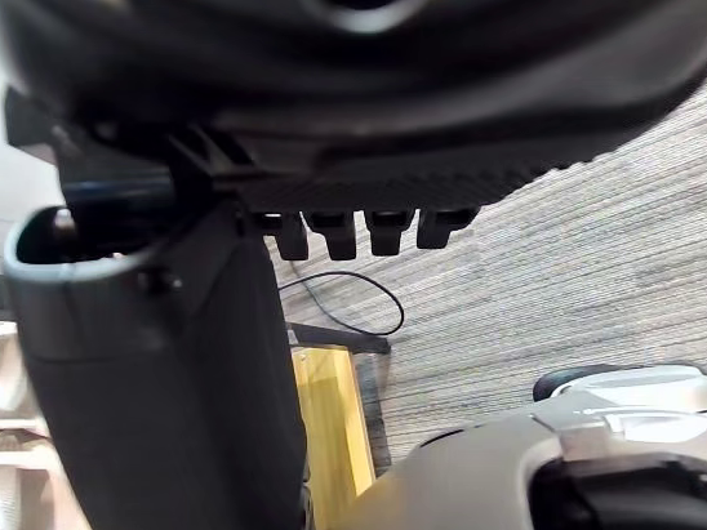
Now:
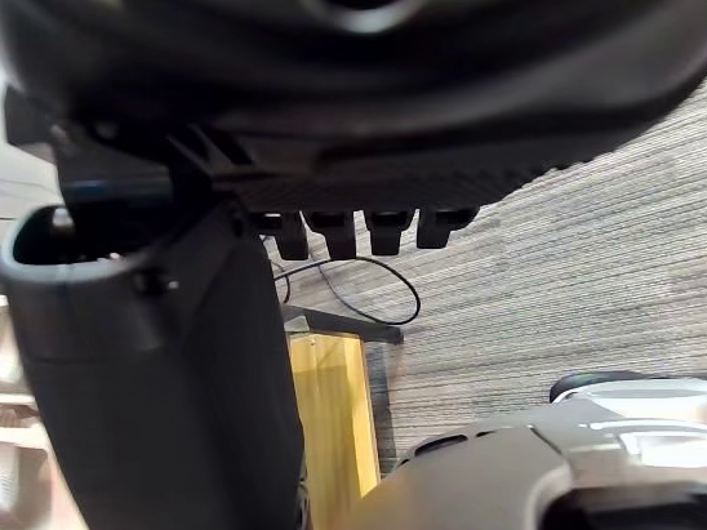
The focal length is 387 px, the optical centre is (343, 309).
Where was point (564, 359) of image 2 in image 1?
[544, 357]
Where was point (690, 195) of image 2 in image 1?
[646, 196]
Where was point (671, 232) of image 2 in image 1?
[632, 231]
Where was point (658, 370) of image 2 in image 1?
[632, 361]
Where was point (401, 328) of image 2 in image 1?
[388, 338]
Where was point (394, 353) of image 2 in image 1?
[383, 363]
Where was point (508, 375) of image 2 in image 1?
[493, 377]
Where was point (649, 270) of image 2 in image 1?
[615, 267]
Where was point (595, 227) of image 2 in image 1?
[562, 231]
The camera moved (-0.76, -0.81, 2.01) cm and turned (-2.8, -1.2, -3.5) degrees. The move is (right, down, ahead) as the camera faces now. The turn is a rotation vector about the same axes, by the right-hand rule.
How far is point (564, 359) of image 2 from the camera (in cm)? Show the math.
Match in image 1: (544, 357)
Lens distortion: small
Without the rotation = (544, 357) rotated by (2.8, 1.2, 3.5) degrees = (550, 351)
Shift in x = 550 - 564 = -14 px
Pixels from centre = 550 - 343 = 207 px
Depth = (focal length * move right - pixels from centre * move ahead) / shift = (387 * (-0.76) - 207 * 2.01) / (-14) = (-294.12 - 416.07) / (-14) = -710.19 / (-14) = 50.7 cm
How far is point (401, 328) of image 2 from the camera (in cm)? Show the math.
Match in image 1: (388, 338)
Lens distortion: small
Without the rotation = (388, 338) rotated by (2.8, 1.2, 3.5) degrees = (395, 322)
Shift in x = 395 - 401 = -6 px, too small to triangulate
Depth by eye ≈ 65.5 cm
